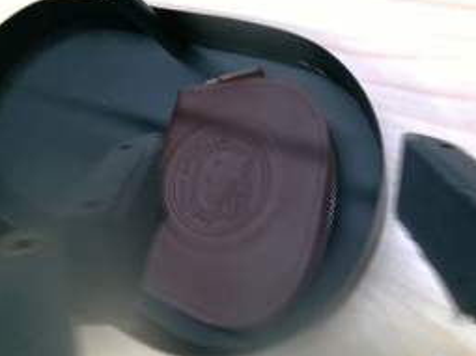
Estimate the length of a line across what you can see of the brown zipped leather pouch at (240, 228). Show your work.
Actual size ≈ 11.0 cm
Edges: (226, 326), (263, 73)
Size in the image = √((263 − 226)² + (326 − 73)²) = 256 px
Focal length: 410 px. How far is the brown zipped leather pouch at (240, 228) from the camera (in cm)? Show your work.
Depth = focal length × actual size ÷ size in the image = 410 × 11.0 ÷ 256 = 17.6 cm
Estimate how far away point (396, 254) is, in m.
0.169
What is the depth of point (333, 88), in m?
0.203
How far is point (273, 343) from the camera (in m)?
0.171
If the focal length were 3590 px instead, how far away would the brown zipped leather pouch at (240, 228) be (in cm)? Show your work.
Depth = focal length × actual size ÷ size in the image = 3590 × 11.0 ÷ 256 = 154.3 cm
